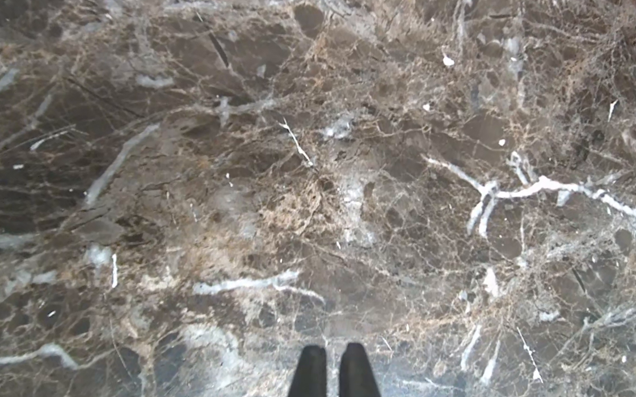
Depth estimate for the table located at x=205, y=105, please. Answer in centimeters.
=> 17.6 cm
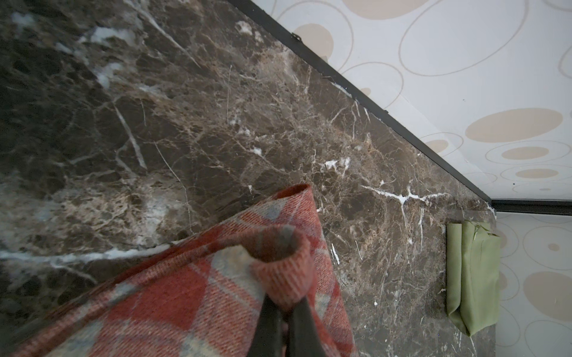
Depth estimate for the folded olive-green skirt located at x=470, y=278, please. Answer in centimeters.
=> 37.5 cm
